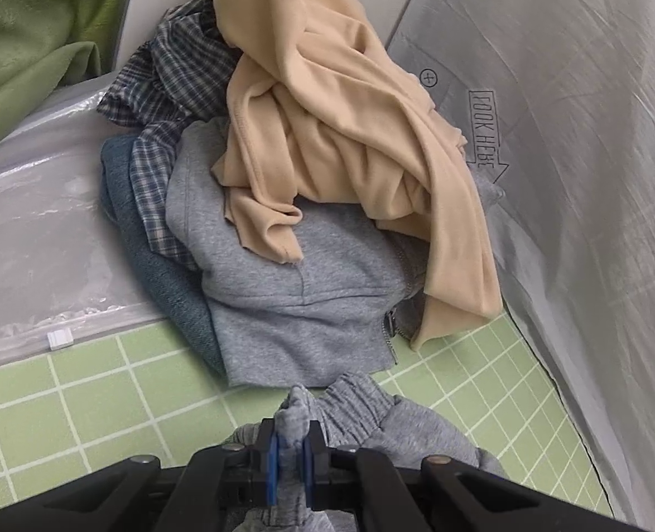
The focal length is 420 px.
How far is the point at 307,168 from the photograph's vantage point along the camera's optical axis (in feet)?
0.946

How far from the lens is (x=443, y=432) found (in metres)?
0.272

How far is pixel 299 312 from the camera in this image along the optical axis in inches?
10.60

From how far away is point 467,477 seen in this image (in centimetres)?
8.0

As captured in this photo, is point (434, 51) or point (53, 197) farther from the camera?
point (434, 51)

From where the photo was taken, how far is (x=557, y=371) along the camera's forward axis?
17.93 inches

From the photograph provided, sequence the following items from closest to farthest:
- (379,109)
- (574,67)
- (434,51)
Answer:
1. (379,109)
2. (574,67)
3. (434,51)

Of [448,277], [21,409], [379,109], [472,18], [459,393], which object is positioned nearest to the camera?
[21,409]

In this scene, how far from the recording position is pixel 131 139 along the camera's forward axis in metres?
0.316

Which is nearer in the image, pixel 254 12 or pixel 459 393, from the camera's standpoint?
pixel 254 12

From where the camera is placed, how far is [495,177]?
0.531 m

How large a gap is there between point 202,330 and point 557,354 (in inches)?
16.76

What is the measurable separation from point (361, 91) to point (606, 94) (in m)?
0.327

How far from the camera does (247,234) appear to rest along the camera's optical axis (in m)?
0.272

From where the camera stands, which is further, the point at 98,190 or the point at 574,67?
the point at 574,67

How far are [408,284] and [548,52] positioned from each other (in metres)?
0.376

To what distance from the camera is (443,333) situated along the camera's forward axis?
0.361 m

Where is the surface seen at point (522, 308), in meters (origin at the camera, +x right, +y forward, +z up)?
(0.250, 0.491, -0.046)

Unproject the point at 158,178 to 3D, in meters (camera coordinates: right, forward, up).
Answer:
(-0.121, 0.283, 0.067)

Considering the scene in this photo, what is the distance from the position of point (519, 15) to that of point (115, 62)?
48.3cm

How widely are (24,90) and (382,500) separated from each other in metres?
0.379

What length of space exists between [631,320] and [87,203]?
0.568m

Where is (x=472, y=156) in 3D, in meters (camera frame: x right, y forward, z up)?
(0.204, 0.551, 0.159)
